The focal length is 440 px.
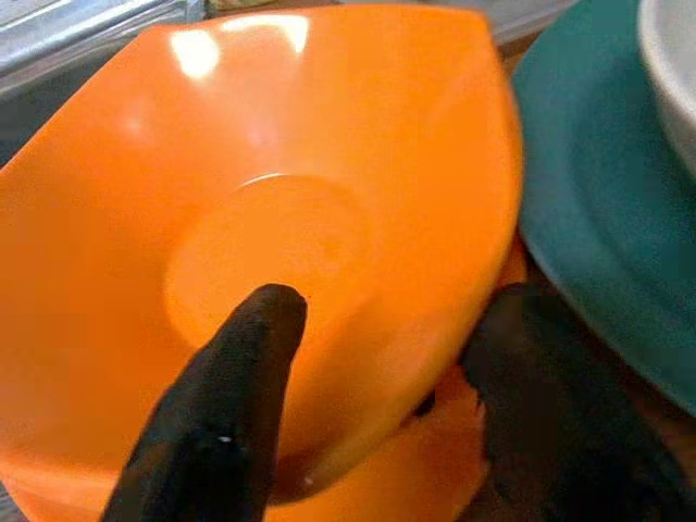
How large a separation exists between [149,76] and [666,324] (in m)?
0.218

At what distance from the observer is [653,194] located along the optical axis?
139 mm

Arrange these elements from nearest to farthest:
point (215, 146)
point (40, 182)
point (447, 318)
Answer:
point (447, 318)
point (40, 182)
point (215, 146)

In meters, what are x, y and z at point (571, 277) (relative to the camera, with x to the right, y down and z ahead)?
(0.061, 0.006, 0.119)

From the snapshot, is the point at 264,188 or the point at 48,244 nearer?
the point at 48,244

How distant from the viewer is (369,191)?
0.183m

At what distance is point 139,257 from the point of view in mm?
197

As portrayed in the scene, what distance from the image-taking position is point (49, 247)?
17.5 cm

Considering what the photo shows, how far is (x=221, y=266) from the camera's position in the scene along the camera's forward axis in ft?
0.624

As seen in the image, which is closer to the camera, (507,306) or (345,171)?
(507,306)

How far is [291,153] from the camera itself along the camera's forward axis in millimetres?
203

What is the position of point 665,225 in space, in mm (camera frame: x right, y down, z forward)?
(97, -10, 133)

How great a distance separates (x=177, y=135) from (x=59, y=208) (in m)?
0.059

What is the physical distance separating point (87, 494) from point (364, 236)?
0.387ft

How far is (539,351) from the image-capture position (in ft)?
0.234

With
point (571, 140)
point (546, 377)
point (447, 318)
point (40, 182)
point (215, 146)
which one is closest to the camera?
point (546, 377)

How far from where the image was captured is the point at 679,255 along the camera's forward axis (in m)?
0.127

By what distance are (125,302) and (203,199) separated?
0.059 metres

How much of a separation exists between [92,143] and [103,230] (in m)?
0.039

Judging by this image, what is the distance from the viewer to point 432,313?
0.094 meters

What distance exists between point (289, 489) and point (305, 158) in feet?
0.492

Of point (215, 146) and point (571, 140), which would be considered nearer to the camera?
point (571, 140)

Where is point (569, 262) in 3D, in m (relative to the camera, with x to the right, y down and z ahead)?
(0.062, 0.001, 0.123)
